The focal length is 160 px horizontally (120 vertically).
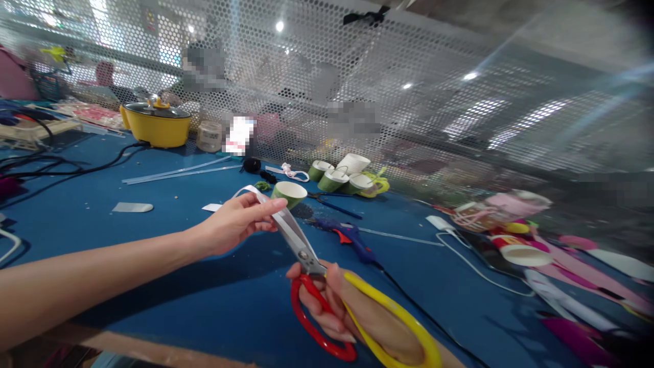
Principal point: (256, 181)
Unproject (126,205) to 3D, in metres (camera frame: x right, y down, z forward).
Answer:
(-0.227, 0.056, 0.284)

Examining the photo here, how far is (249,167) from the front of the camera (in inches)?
19.38

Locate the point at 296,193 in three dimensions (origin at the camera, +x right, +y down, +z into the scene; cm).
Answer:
(8.2, 3.3, 33.5)

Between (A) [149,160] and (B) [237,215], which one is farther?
(A) [149,160]

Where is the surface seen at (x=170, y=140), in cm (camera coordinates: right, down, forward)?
(-24.8, -15.6, 47.1)

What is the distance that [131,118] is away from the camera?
42.9 centimetres

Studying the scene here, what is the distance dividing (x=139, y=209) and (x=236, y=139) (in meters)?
0.376

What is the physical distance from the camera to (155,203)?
307 mm

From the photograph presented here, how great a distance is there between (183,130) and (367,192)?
0.630 m

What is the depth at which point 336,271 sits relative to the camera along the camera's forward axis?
0.145 meters

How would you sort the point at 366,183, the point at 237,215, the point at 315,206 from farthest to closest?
the point at 366,183 > the point at 315,206 > the point at 237,215

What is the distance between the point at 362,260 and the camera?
0.990 ft

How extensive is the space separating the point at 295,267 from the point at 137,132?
1.834 feet

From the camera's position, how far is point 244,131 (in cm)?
52.6

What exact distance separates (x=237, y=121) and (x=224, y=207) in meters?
0.449

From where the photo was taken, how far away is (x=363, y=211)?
0.468 metres

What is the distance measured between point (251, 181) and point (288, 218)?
0.886 feet

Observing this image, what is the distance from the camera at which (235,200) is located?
0.214 m

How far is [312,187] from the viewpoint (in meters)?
0.525

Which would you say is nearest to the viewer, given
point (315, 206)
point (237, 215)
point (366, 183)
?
point (237, 215)

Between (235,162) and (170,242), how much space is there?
0.412m

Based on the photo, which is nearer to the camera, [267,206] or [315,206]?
[267,206]
